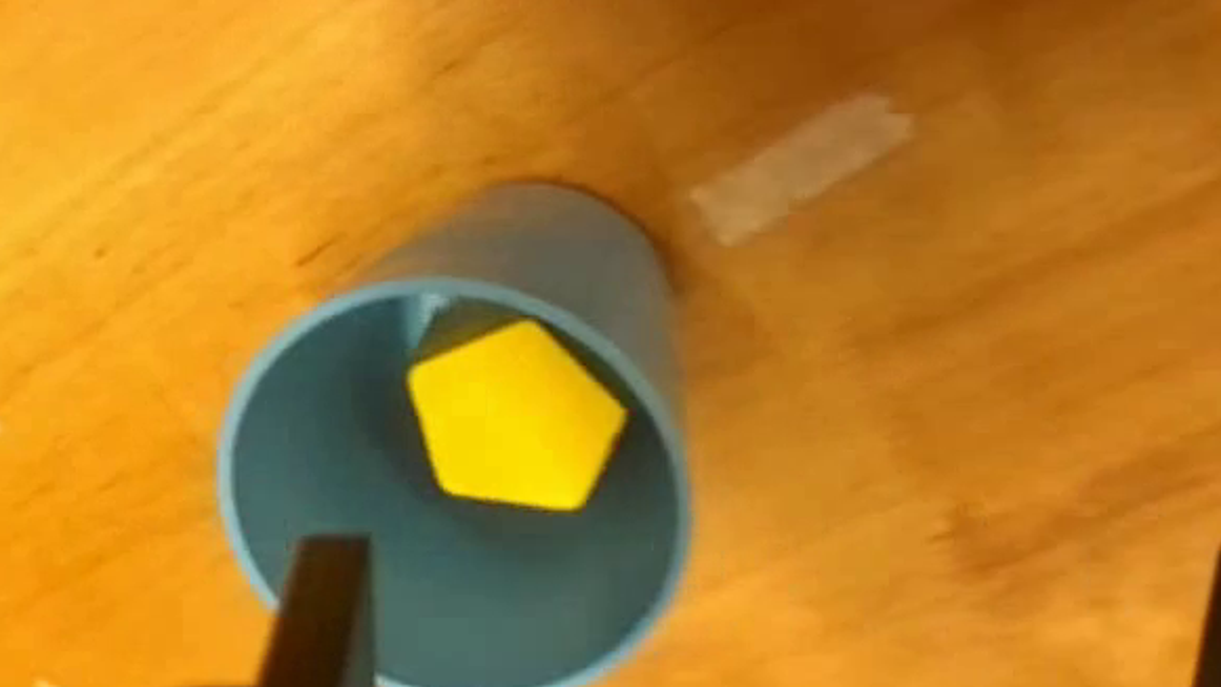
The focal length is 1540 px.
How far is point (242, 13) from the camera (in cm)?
32.8
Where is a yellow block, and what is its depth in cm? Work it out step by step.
Pixel: (524, 417)
Edge pixels: (486, 333), (557, 508)
Size in pixels = sqrt((557 - 486)^2 + (508 - 333)^2) = 189 px
Real size: about 3.6 cm
Depth = focal length * real size / size in pixels = 1540 * 3.6 / 189 = 29.3 cm
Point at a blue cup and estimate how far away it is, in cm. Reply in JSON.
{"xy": [513, 589], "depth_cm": 28.9}
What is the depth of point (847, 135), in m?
0.317
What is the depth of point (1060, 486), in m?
0.344
